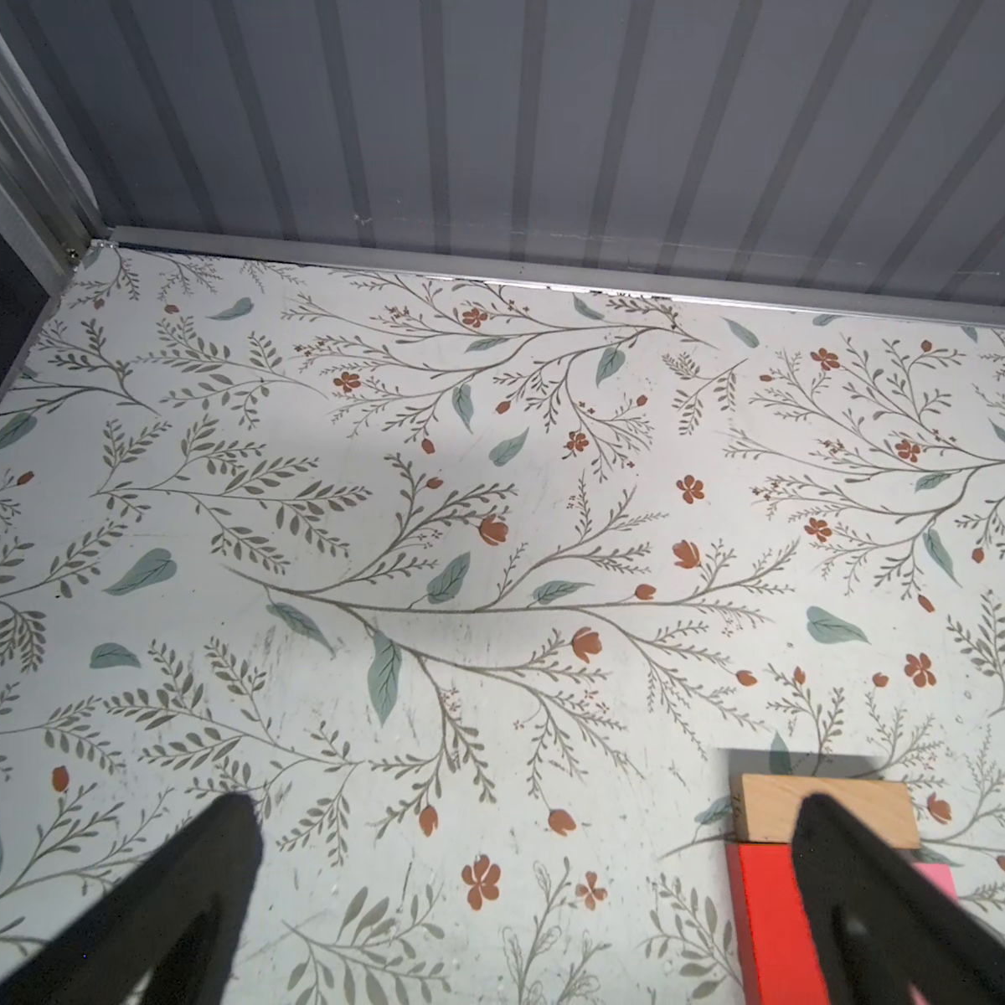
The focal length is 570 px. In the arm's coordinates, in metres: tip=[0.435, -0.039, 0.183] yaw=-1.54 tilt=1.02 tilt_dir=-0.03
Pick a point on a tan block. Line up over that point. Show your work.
Tan block: pixel (771, 797)
Going straight down, the gripper lands at: (486, 847)
Gap right in the picture ≈ 0.121 m
Gap up in the picture ≈ 0.017 m
Picture right, in the arm's axes = (cos(yaw), sin(yaw)) = (cos(-1.54), sin(-1.54)) = (0.031, -1.000)
Picture up, in the arm's axes = (-sin(yaw), cos(yaw)) = (1.000, 0.031)
Move = gap right · picture right + gap up · picture up = 0.121 · (0.031, -1.000) + 0.017 · (1.000, 0.031) = (0.021, -0.120) m
New position = tip + move = (0.435, -0.039) + (0.021, -0.120) = (0.456, -0.159) m
Distance to move = √(0.021² + (-0.120)²) = 0.122 m
Lined up to begin with (within 0.02 m)? 0.122 ≥ 0.02, so no
